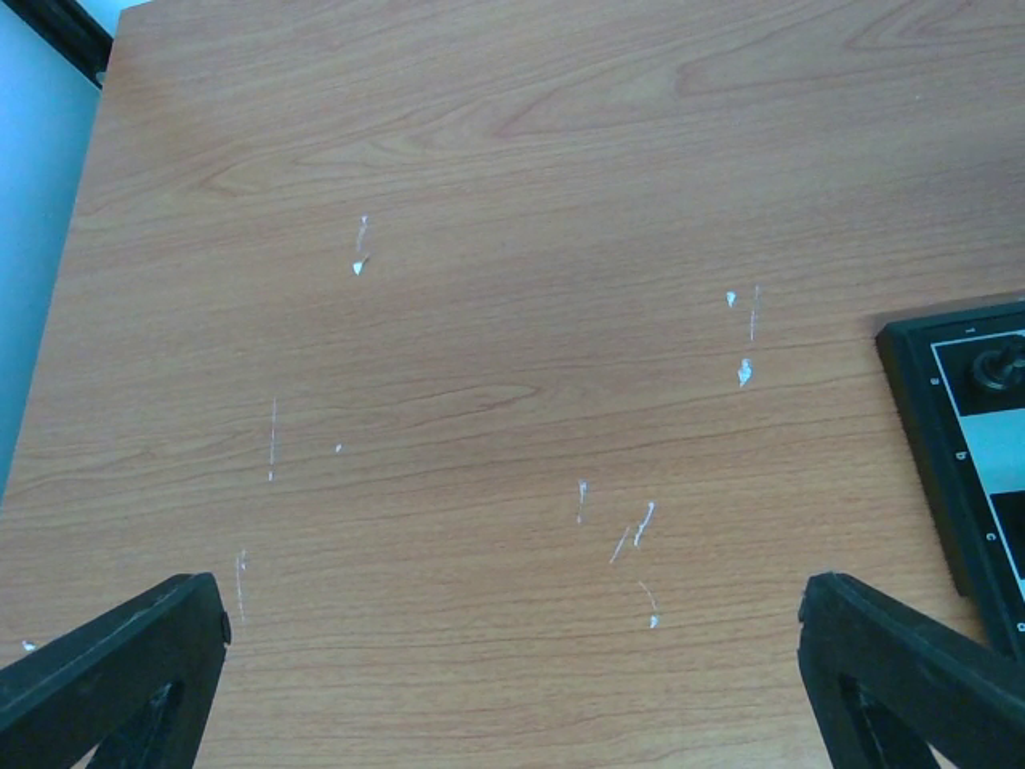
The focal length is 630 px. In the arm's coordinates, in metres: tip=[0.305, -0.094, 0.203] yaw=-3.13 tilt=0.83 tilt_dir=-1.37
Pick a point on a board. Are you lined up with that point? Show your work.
Board: at (961, 417)
Going straight down, the gripper lands at: (603, 625)
Gap right in the picture ≈ 0.149 m
Gap up in the picture ≈ 0.076 m
Picture right, in the arm's axes = (cos(yaw), sin(yaw)) = (cos(-3.13), sin(-3.13)) = (-1.000, -0.012)
Picture up, in the arm's axes = (-sin(yaw), cos(yaw)) = (0.012, -1.000)
Move = gap right × picture right + gap up × picture up = 0.149 × (-1.000, -0.012) + 0.076 × (0.012, -1.000) = (-0.148, -0.078) m
Target = tip + move = (0.305, -0.094) + (-0.148, -0.078) = (0.157, -0.172) m
Length of the move = √((-0.148)² + (-0.078)²) = 0.167 m
Lined up (within 0.02 m)? 0.167 ≥ 0.02, so no
